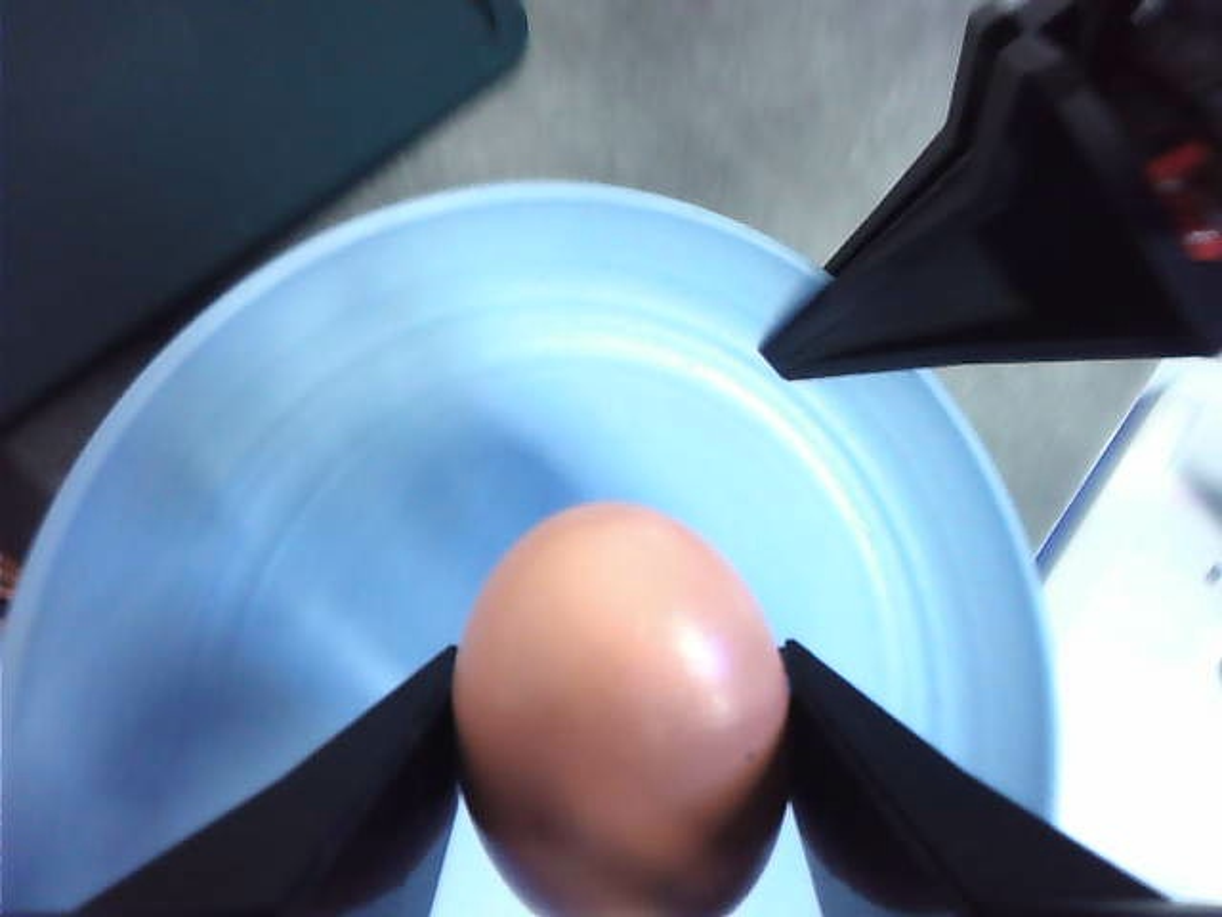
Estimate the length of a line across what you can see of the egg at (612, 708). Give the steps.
Physical size ≈ 3.9 cm
Edge pixels: (455, 708), (787, 708)
Size in pixels = 787 − 455 = 332 px
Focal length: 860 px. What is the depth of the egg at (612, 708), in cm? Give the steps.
Depth = focal length × physical size / size in pixels = 860 × 3.9 / 332 = 10.1 cm
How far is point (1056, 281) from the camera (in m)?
0.171
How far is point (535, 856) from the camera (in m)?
0.093
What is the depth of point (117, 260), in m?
0.278
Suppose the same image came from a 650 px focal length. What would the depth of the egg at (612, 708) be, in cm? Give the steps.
Depth = focal length × physical size / size in pixels = 650 × 3.9 / 332 = 7.6 cm
